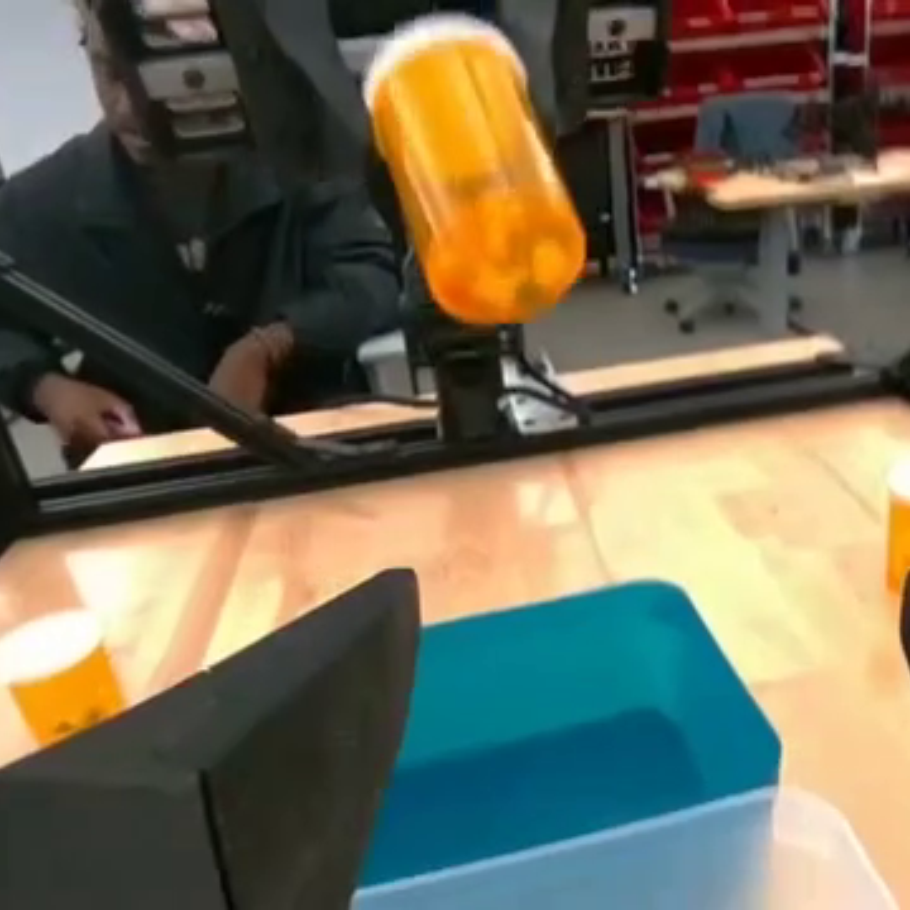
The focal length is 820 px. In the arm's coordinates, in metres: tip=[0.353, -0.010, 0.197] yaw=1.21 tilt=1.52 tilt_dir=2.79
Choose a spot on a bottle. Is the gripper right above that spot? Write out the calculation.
Bottle: at (473, 168)
Spot straight below the gripper: below the image
Error right in the image ≈ -0.029 m
Error up in the image ≈ 0.098 m
Image right, in the arm's axes = (cos(yaw), sin(yaw)) = (cos(1.21), sin(1.21)) = (0.353, 0.936)
Image up, in the arm's axes = (-sin(yaw), cos(yaw)) = (-0.936, 0.353)
Move = error right × image right + error up × image up = -0.029 × (0.353, 0.936) + 0.098 × (-0.936, 0.353) = (-0.102, 0.007) m
Goal = tip + move = (0.353, -0.010) + (-0.102, 0.007) = (0.251, -0.003) m
Distance to move = √((-0.102)² + 0.007²) = 0.102 m
Lined up (within 0.02 m)? 0.102 ≥ 0.02, so no
